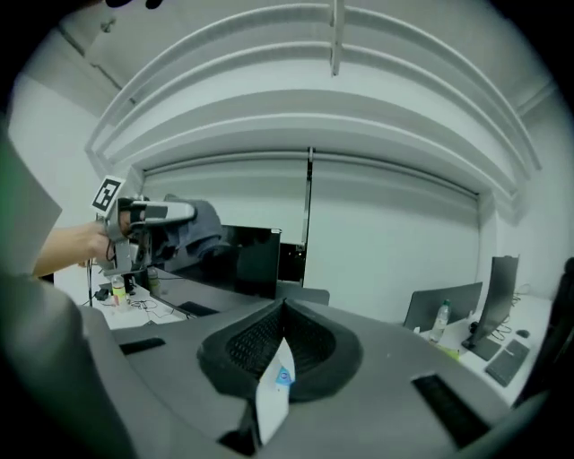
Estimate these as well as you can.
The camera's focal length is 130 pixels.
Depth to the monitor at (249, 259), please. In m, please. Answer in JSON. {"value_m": 0.382}
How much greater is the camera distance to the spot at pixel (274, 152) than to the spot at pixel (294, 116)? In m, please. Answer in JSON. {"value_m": 0.184}
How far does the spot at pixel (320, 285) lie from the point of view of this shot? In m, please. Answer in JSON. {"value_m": 0.755}
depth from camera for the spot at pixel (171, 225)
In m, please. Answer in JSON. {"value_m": 0.177}
